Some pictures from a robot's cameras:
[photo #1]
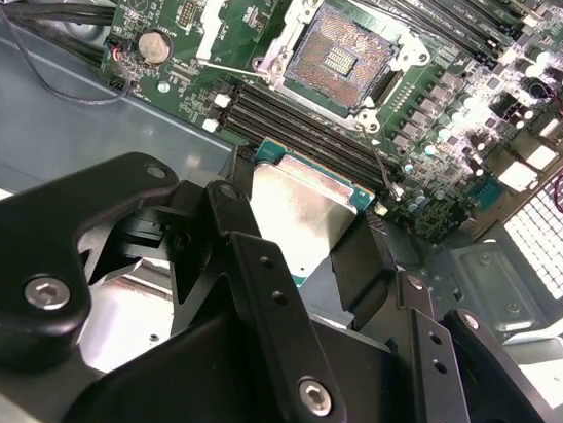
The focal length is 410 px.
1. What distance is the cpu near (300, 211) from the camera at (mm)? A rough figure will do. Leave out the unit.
152
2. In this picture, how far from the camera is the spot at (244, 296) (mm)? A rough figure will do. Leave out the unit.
79
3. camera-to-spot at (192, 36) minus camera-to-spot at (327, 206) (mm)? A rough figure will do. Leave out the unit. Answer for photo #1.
116
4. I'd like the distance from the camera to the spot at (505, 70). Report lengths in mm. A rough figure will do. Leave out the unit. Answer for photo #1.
277
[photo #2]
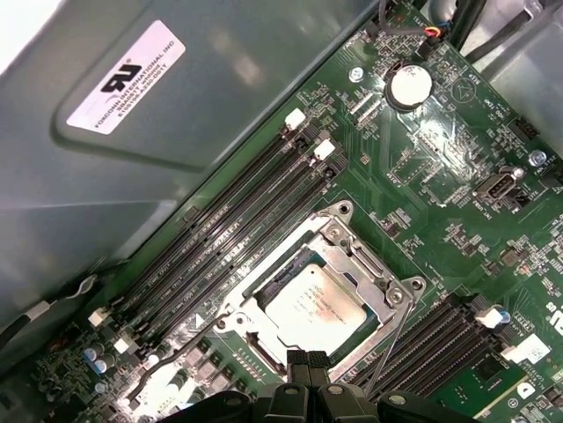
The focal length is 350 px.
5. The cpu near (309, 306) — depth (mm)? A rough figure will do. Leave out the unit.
182
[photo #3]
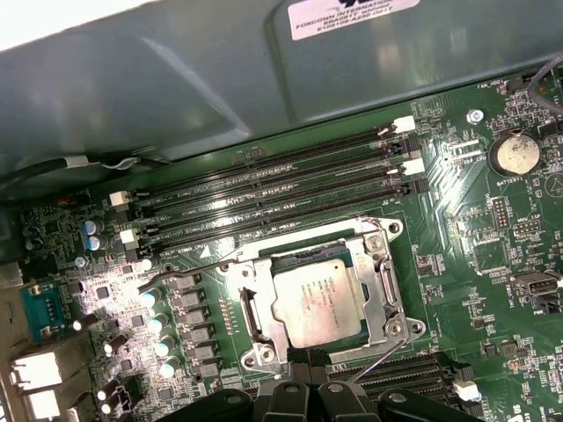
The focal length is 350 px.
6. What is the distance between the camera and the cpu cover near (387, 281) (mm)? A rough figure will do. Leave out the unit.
180
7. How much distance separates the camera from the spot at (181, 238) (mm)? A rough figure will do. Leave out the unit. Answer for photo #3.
194
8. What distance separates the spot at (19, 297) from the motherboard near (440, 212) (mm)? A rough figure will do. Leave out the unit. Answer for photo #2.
196
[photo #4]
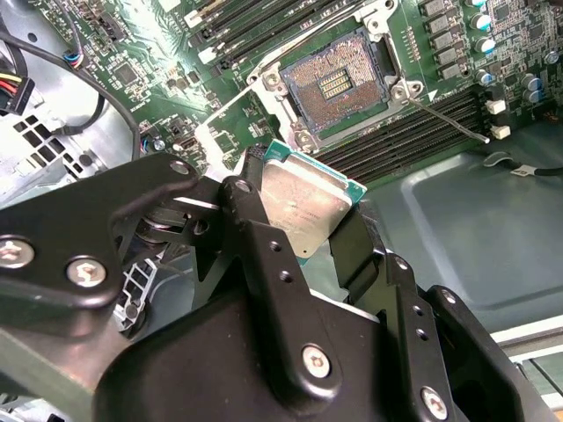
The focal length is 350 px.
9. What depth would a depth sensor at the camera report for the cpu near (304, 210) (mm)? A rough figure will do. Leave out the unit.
148
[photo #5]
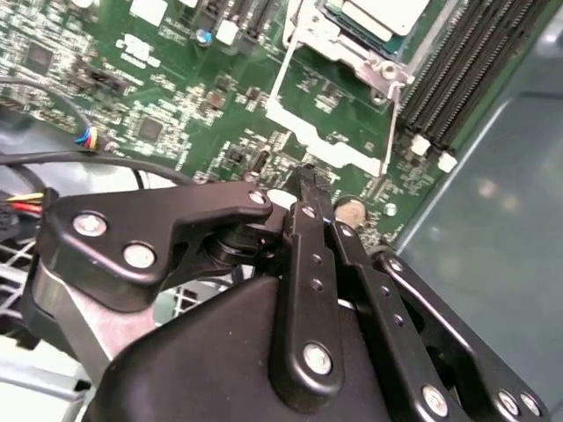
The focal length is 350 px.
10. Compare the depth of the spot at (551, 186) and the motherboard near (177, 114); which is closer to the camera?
spot at (551, 186)
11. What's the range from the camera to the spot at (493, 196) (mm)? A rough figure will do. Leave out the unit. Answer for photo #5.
177
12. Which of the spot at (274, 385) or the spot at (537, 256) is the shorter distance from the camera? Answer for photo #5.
spot at (274, 385)
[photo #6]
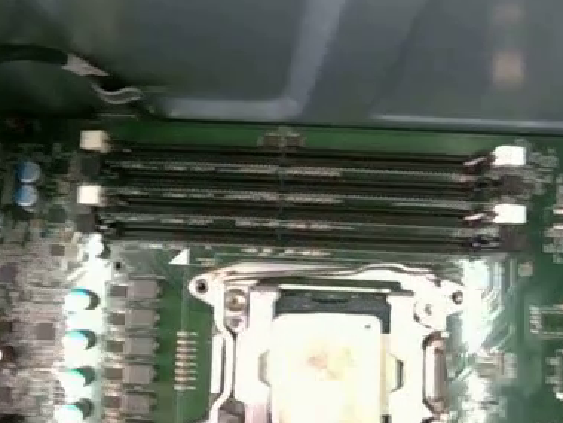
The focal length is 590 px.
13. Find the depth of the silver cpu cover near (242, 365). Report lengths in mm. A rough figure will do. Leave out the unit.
207
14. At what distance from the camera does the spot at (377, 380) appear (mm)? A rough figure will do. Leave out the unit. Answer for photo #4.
77
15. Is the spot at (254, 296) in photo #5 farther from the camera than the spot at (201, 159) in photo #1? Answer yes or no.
No.
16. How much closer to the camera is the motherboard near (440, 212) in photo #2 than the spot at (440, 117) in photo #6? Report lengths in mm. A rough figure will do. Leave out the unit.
43
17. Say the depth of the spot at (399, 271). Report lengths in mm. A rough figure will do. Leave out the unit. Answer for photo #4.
117
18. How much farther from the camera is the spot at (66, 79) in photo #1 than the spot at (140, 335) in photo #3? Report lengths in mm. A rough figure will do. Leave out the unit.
64
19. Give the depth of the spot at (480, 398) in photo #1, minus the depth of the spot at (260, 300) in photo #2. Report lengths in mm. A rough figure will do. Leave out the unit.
-90
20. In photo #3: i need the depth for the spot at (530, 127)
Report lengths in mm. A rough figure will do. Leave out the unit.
175
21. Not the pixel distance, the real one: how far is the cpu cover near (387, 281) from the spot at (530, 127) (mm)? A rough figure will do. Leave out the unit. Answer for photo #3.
106
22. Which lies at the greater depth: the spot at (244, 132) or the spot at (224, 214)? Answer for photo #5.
spot at (244, 132)
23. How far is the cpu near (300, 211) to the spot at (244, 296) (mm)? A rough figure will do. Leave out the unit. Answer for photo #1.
76
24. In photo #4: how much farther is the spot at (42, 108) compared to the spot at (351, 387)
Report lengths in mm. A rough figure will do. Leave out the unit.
185
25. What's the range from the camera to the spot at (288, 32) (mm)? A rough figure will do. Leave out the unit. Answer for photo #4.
214
